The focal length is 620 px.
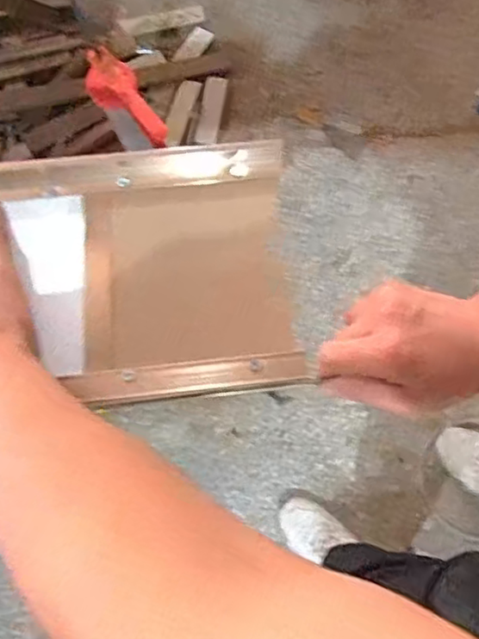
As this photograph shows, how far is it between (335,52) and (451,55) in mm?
304

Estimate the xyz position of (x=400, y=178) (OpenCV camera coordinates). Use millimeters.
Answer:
(396, -347, 1473)

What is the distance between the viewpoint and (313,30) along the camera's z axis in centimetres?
152.5

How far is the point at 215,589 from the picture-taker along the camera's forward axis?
20.5cm

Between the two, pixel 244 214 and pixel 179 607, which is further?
pixel 244 214

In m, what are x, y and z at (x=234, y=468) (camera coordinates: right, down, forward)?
(-0.006, 0.298, 1.332)

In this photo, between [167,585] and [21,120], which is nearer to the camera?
[167,585]

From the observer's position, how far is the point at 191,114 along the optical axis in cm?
152.0

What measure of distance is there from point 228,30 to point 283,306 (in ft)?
4.15

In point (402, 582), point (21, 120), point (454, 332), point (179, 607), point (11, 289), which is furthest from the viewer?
point (21, 120)

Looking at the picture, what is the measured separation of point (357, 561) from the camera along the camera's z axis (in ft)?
3.74

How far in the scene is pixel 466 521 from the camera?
129.1 cm

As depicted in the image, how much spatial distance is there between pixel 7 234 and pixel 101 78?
41.6 cm

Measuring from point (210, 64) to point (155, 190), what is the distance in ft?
3.67

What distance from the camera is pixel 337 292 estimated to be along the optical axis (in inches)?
55.39

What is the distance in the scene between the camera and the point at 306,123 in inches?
58.70

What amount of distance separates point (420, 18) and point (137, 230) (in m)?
1.41

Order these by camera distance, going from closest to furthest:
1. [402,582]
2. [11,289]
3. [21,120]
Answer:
1. [11,289]
2. [402,582]
3. [21,120]

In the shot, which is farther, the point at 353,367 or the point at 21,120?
the point at 21,120

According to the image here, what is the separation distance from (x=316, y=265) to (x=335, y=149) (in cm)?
30.8

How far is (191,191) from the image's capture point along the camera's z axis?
0.48 metres

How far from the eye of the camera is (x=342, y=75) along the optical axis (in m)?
1.52

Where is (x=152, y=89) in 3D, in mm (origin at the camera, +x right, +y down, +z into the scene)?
(-216, -569, 1498)
